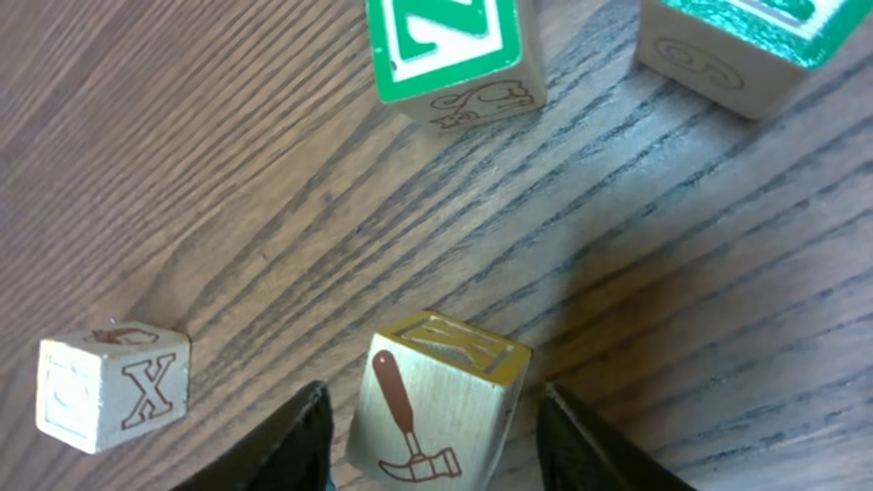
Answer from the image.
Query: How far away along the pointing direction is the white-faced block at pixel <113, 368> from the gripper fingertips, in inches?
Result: 1.2 inches.
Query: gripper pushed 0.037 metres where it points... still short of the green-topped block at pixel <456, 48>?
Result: No.
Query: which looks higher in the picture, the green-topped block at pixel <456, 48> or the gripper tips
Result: The green-topped block at pixel <456, 48>.
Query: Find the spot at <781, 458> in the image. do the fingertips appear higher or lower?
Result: Higher.
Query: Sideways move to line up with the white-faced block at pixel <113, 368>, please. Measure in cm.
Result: Left by 9.5 centimetres.
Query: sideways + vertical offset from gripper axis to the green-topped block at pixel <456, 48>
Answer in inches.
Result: Right by 0.2 inches; up by 2.8 inches.
